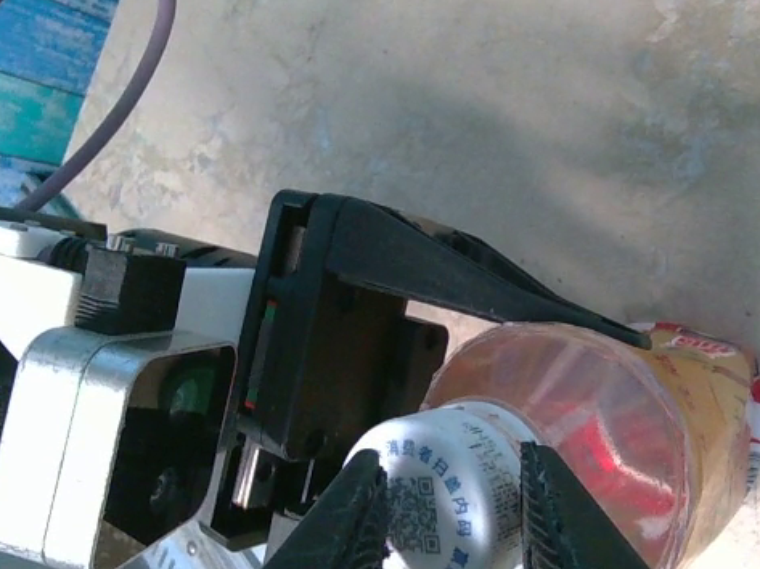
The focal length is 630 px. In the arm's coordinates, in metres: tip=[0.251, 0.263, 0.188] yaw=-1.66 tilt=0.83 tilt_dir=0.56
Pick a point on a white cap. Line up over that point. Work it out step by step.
White cap: pixel (450, 458)
Going straight down, the gripper lands at: (455, 480)
Error right in the image: about 0.001 m
Error up in the image: about 0.003 m
Image right, in the arm's axes = (cos(yaw), sin(yaw)) = (cos(-1.66), sin(-1.66)) = (-0.089, -0.996)
Image up, in the arm's axes = (-sin(yaw), cos(yaw)) = (0.996, -0.089)
Move = error right * image right + error up * image up = 0.001 * (-0.089, -0.996) + 0.003 * (0.996, -0.089) = (0.003, -0.001) m
New position = tip + move = (0.251, 0.263) + (0.003, -0.001) = (0.254, 0.262) m
Distance to move = sqrt(0.003^2 + (-0.001)^2) = 0.003 m
Lined up to begin with (within 0.02 m)? 0.003 < 0.02, so yes
